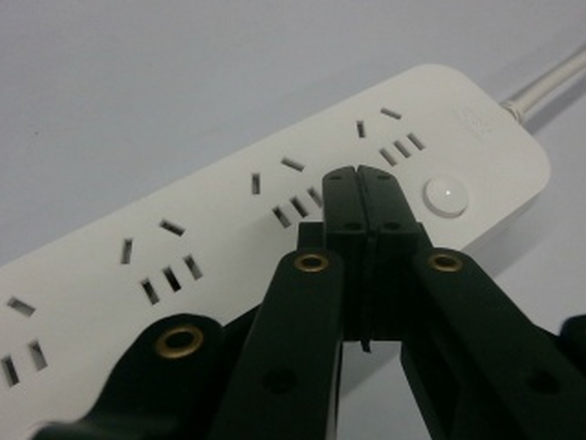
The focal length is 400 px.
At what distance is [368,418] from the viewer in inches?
4.93

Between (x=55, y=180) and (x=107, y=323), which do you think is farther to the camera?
(x=55, y=180)

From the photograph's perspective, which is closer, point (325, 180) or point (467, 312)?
point (467, 312)

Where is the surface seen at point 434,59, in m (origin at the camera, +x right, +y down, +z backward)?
(0.076, -0.085, -0.204)

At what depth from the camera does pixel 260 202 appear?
0.12 metres

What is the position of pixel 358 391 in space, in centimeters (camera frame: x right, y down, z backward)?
(2.2, 5.6, -12.9)

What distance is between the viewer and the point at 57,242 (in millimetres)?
118

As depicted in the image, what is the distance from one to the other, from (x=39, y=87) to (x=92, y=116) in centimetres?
3.4

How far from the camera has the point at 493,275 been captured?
147 millimetres

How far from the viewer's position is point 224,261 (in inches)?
4.56

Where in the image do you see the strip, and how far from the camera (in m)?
(215, 228), 0.121 m

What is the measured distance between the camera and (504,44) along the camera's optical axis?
0.690 ft

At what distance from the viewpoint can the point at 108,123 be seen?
0.18 m

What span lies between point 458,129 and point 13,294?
0.15 m

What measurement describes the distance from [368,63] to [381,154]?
88mm

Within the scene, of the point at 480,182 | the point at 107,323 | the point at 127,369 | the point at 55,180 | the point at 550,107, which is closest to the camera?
the point at 127,369

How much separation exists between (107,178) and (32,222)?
1.19 inches

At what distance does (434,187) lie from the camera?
127 mm
